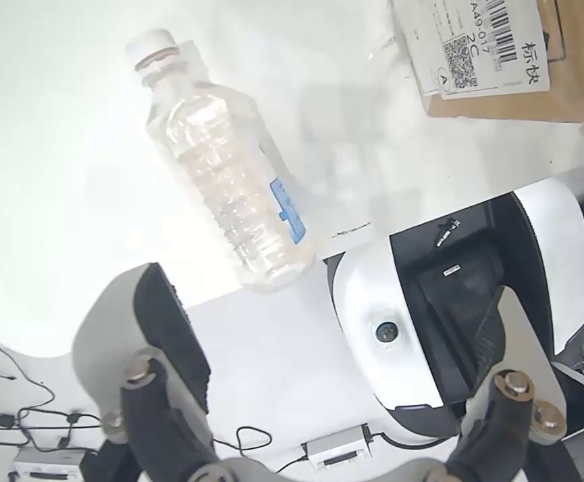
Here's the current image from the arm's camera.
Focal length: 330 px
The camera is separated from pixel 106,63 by 25 cm.
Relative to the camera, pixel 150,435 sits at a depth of 7 cm.
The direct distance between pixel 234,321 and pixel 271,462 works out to 70 cm.
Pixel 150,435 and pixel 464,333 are 78 cm apart.
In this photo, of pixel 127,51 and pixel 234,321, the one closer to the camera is pixel 127,51.
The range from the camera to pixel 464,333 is 69 cm.
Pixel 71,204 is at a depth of 28 cm.
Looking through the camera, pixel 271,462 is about 125 cm away.
